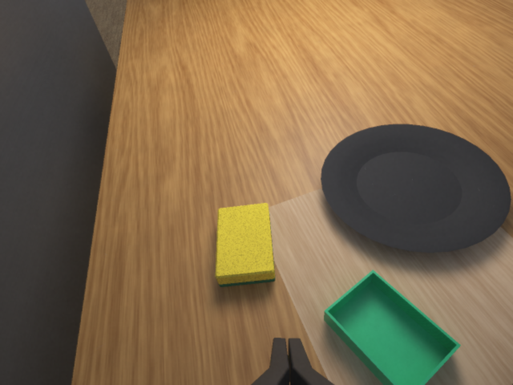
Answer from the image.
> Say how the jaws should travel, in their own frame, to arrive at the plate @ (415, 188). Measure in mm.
right 194, then up 62, then forward 327
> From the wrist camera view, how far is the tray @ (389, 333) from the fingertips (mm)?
246
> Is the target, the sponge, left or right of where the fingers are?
left
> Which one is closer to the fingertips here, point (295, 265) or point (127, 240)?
point (295, 265)
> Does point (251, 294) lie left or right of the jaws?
left
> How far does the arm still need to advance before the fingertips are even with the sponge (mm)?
267
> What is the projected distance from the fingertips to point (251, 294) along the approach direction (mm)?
249
